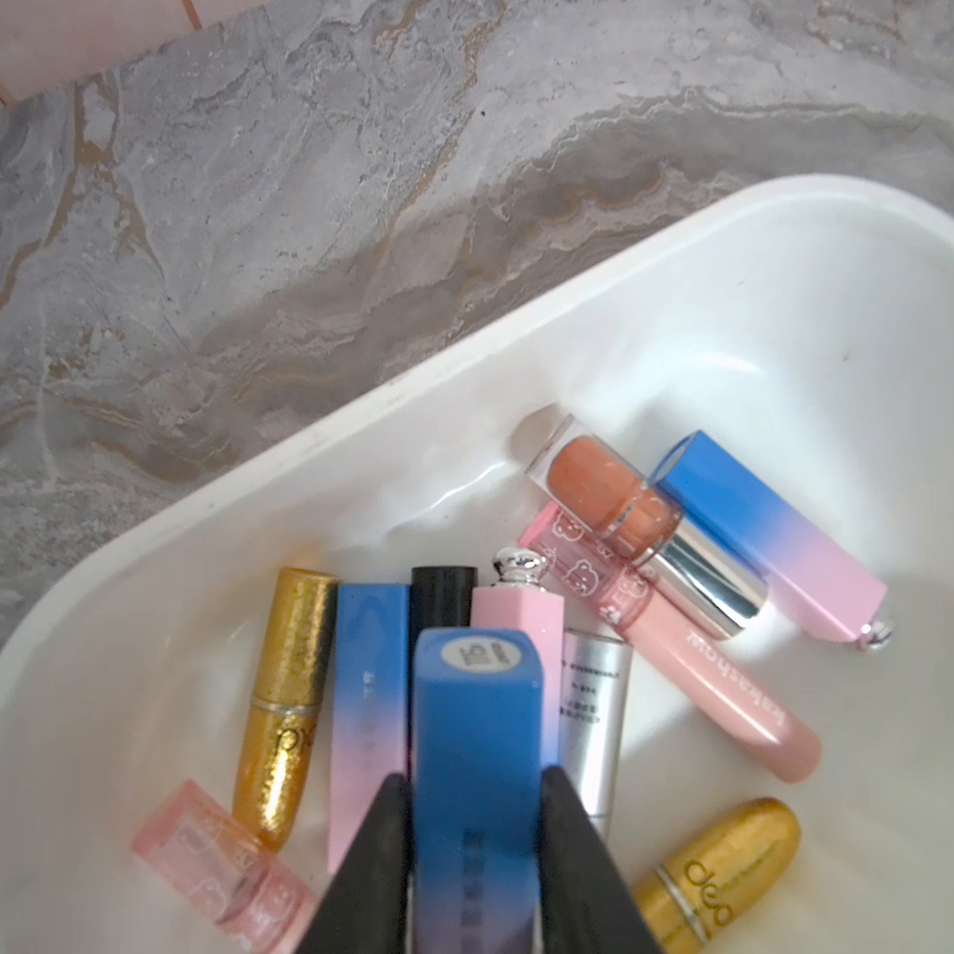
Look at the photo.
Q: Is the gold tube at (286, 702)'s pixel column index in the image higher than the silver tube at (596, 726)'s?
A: no
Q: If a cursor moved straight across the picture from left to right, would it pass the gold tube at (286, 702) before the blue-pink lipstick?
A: yes
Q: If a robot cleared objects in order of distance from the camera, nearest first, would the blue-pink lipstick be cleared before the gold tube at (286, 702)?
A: yes
